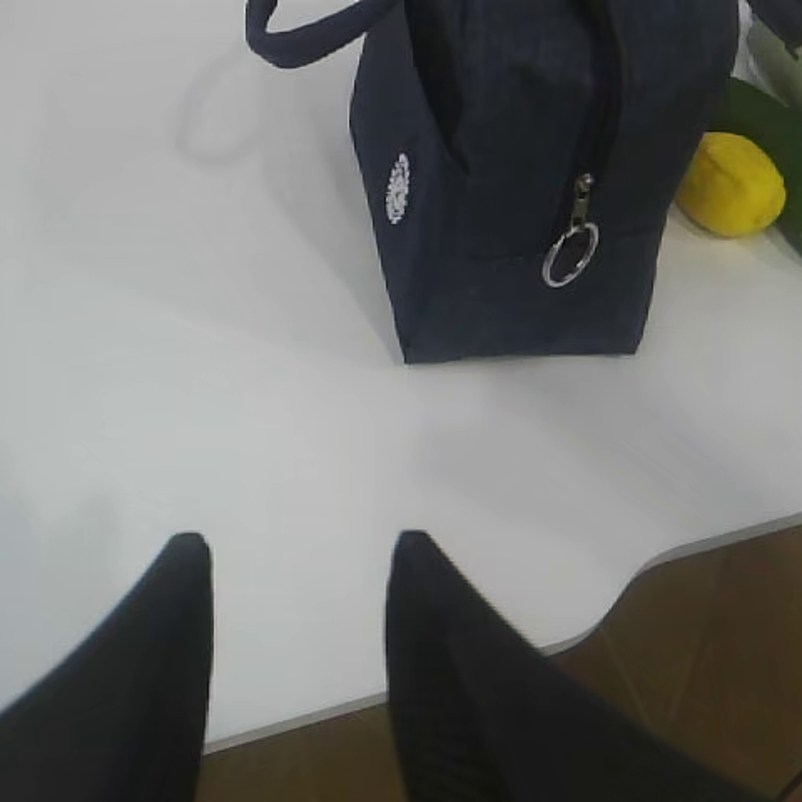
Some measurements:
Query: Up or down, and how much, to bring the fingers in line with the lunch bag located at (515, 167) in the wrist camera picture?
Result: 3.6 cm up
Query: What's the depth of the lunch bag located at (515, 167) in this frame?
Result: 31.8 cm
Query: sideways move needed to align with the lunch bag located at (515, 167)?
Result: 8.6 cm right
